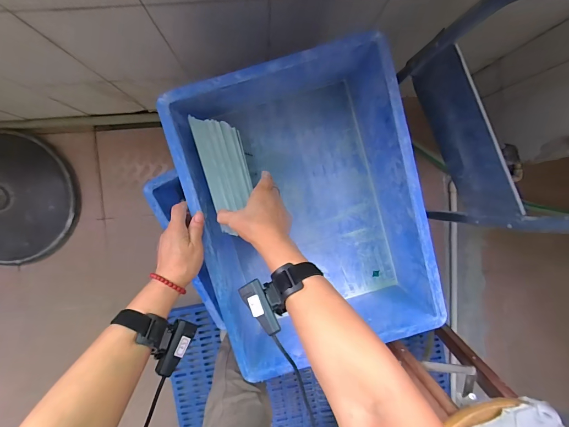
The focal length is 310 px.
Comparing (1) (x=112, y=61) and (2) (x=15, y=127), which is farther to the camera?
(2) (x=15, y=127)

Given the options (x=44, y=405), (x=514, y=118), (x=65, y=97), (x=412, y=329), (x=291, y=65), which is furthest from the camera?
(x=65, y=97)

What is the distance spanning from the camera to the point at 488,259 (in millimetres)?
1628

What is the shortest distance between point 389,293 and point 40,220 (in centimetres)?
115.7

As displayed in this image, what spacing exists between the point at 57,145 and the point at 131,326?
3.254 ft

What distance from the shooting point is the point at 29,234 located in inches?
42.21

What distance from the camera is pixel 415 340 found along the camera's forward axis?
116.1cm

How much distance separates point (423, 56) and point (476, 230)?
0.76m

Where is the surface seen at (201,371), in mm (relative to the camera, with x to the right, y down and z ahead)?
(-298, 567, 1117)

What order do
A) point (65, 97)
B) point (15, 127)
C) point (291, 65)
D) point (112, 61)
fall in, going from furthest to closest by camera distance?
point (15, 127) > point (65, 97) > point (112, 61) > point (291, 65)

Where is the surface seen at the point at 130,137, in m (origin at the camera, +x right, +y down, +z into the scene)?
(-0.536, -0.264, 1.078)

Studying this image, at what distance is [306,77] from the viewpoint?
52.1 cm

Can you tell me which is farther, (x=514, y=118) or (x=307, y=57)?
(x=514, y=118)

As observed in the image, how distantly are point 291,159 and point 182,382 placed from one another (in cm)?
93.7

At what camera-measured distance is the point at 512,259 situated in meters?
1.51

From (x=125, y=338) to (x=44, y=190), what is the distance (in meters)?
0.99

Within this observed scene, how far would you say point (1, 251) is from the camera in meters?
1.07

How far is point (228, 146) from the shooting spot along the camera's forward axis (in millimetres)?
467

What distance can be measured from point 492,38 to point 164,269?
967mm

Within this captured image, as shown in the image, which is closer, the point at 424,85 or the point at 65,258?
the point at 424,85

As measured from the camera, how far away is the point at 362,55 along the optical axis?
1.671 feet

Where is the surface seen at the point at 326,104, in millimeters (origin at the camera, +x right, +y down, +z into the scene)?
(81, -214, 608)

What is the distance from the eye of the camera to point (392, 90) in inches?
18.14
